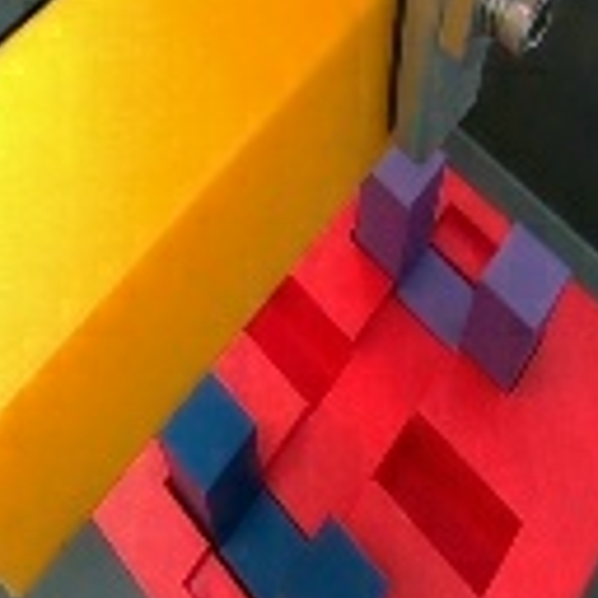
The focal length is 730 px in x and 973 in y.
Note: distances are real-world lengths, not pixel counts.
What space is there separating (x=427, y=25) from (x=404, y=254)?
253 mm

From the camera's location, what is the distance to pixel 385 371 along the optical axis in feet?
1.24

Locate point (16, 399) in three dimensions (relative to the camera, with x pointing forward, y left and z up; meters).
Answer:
(0.093, 0.035, -0.009)

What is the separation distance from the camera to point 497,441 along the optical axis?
0.35m

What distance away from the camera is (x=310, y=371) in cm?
40.7

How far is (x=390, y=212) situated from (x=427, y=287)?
0.06 m

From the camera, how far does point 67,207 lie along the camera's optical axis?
102 mm

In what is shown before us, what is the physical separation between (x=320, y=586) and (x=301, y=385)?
0.435ft

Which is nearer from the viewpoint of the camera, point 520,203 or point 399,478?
point 399,478

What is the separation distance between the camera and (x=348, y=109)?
0.13 meters

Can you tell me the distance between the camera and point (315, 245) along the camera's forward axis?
393 millimetres

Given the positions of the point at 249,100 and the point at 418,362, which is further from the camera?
the point at 418,362

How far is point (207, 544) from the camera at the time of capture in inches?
13.45

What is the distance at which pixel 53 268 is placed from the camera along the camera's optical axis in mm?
99

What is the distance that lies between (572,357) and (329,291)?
12.5 centimetres

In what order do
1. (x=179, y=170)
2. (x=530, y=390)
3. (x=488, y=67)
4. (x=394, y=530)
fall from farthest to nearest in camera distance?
(x=488, y=67) > (x=530, y=390) > (x=394, y=530) > (x=179, y=170)

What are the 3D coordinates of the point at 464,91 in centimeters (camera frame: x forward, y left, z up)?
(14.2, -3.3, 3.1)

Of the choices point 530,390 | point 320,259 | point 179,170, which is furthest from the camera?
point 320,259

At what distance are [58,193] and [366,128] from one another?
0.06 m

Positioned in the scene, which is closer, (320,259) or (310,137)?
(310,137)

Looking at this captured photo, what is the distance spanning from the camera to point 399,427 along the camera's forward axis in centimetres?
36.9

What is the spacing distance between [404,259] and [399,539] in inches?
4.03

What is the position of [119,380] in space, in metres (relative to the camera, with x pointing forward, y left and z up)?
(0.112, 0.027, -0.009)
